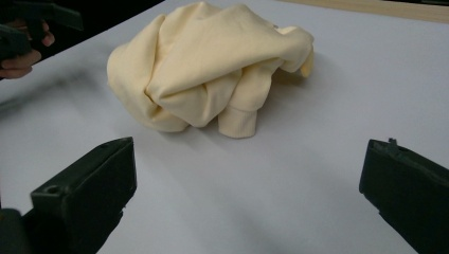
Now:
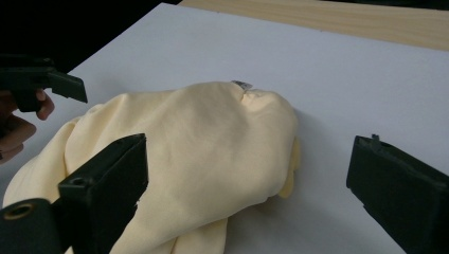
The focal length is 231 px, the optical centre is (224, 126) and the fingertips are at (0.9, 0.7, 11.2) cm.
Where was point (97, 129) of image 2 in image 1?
[183, 21]
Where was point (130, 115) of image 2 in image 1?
[206, 14]
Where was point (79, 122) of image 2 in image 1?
[169, 15]
